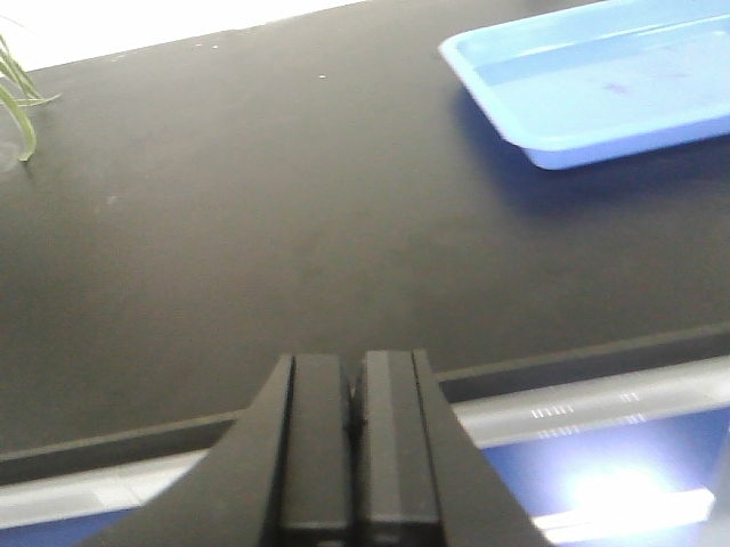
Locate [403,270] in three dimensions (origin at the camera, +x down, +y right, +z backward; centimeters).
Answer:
(1.3, 2.9, -33.5)

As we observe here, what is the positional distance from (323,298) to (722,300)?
206mm

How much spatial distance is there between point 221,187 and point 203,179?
0.088 ft

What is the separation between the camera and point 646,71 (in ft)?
1.58

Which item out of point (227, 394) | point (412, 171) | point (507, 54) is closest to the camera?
point (227, 394)

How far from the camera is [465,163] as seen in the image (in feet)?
1.37

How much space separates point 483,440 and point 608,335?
0.285 feet

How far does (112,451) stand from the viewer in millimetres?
280

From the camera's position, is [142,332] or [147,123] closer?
[142,332]

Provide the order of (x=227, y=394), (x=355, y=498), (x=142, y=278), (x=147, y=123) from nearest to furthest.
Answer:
(x=355, y=498)
(x=227, y=394)
(x=142, y=278)
(x=147, y=123)

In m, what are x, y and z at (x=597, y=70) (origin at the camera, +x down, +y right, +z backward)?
(-0.158, 0.215, -0.498)

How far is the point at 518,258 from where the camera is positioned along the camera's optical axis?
12.86 inches

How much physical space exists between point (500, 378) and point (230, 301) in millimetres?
165

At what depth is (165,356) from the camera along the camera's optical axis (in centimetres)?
31.5

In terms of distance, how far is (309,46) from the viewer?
2.296 ft

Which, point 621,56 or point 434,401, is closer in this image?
point 434,401

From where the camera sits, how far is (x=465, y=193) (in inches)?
15.26

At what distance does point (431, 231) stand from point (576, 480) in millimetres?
198

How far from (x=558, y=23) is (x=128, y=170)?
43.0 cm

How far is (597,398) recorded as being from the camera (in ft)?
0.93

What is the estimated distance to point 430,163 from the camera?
0.43 meters

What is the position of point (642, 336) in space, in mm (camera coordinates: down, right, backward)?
(42, 138, -269)
